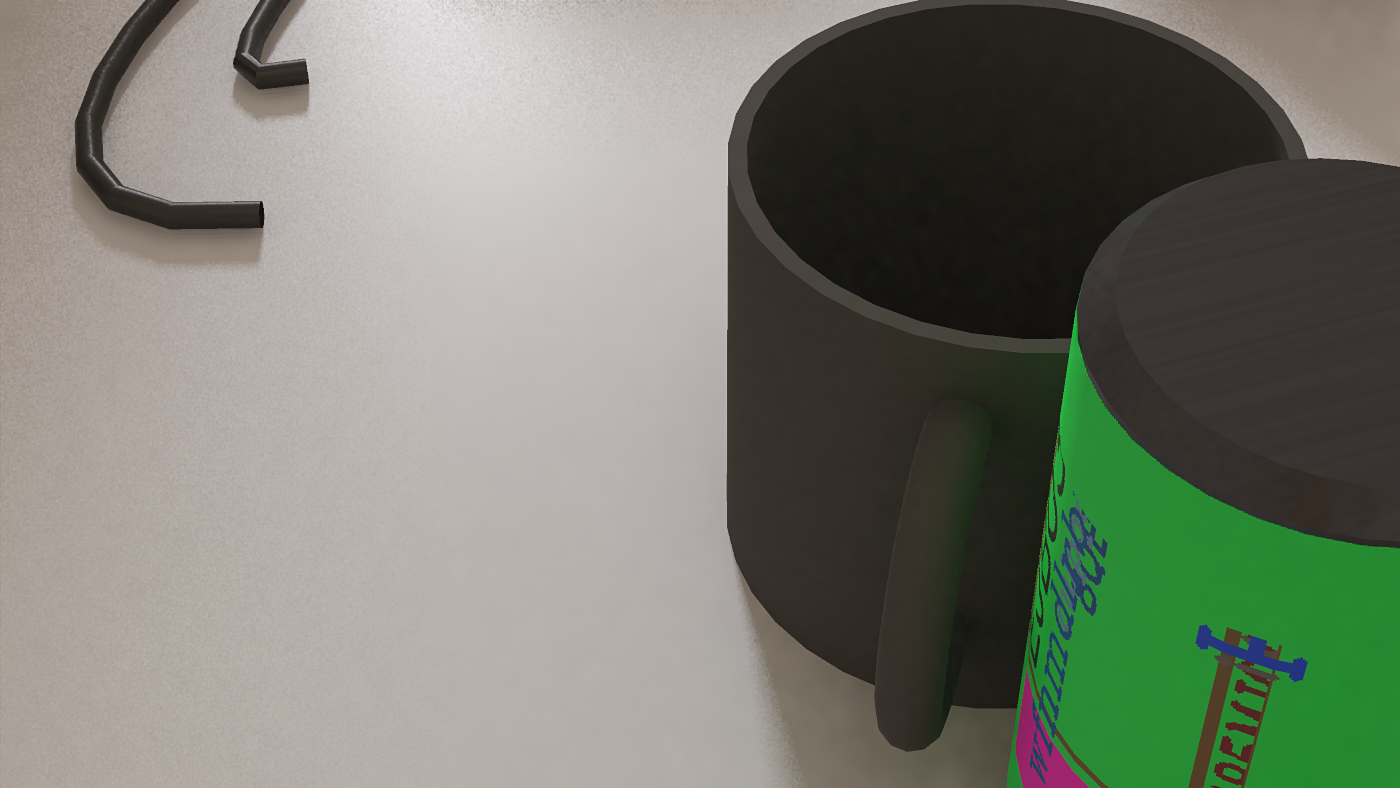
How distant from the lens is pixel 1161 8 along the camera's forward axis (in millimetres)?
521

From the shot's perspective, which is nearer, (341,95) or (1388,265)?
(1388,265)

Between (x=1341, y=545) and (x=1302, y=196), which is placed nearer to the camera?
(x=1341, y=545)

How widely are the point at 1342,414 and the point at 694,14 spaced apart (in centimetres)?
29.6

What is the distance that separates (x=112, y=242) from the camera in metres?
0.462

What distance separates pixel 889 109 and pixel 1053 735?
5.29 inches

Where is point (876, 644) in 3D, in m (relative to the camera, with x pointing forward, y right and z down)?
(0.369, 0.029, 0.041)

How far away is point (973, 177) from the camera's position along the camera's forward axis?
0.406m

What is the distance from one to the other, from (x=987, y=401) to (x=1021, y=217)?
0.095 meters

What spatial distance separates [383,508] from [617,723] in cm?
6.6

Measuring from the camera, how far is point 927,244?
16.37 inches

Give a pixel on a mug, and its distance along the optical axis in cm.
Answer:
(960, 230), 41.4 cm

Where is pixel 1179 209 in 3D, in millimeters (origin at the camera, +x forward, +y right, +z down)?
(274, 59, -23)

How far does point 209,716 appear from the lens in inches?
14.66

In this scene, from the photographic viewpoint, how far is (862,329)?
325mm

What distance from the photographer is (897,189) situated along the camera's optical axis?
1.328 ft

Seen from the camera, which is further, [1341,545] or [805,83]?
[805,83]

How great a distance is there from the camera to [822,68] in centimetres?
37.5
